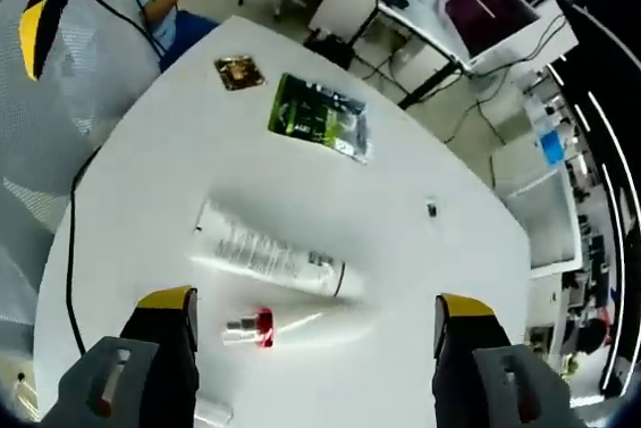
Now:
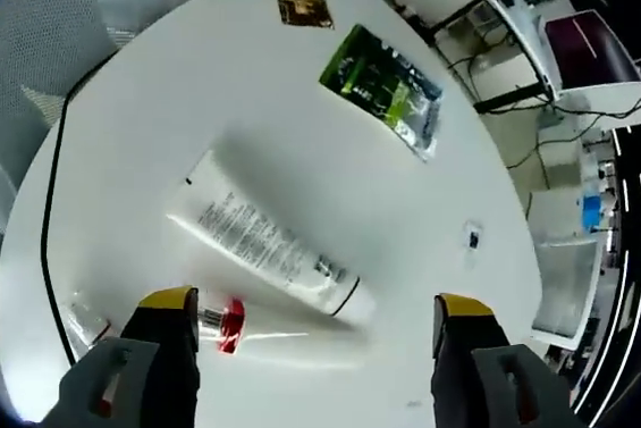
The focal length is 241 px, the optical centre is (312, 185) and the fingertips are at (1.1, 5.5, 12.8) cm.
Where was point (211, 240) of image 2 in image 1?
[228, 265]
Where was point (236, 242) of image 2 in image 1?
[247, 261]
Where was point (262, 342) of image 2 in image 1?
[291, 333]
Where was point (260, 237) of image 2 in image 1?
[264, 252]
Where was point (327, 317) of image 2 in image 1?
[331, 299]
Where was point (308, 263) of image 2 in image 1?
[303, 260]
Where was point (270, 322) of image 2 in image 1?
[292, 316]
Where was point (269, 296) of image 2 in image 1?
[285, 295]
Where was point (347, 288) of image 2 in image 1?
[338, 272]
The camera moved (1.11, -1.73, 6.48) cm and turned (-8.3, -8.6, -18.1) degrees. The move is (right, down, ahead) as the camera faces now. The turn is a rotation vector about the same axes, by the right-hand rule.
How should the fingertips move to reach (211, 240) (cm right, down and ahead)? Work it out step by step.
Same point in image 1: (228, 265)
Lens distortion: small
Without the rotation = (228, 265) rotated by (8.3, 8.6, 18.1) degrees = (254, 204)
Shift in x = 254 - 211 = 43 px
Pixels from centre = 254 - 312 = -58 px
Depth = (focal length × move right - pixels from centre × move ahead) / shift = (241 × 1.11 - (-58) × 6.48) / 43 = (267.51 - (-375.84)) / 43 = 643.35 / 43 = 15.0 cm
Right of the camera ≈ -6.8 cm
Down from the camera ≈ 3.7 cm
From the fingertips = (right, down, depth) - fingertips = (-6.8, 3.7, 15.0) - (1.1, 5.5, 12.8) = (-7.9, -1.8, 2.2) cm
Would the fingertips close on that exact spot? no
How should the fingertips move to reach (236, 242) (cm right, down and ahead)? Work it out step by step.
Same point in image 1: (247, 261)
Lens distortion: too large to triangulate
Depth by eye ≈ 15.9 cm
Right of the camera ≈ -5.3 cm
Down from the camera ≈ 4.0 cm
From the fingertips = (right, down, depth) - fingertips = (-5.3, 4.0, 15.9) - (1.1, 5.5, 12.8) = (-6.4, -1.5, 3.1) cm
Would the fingertips close on that exact spot? no
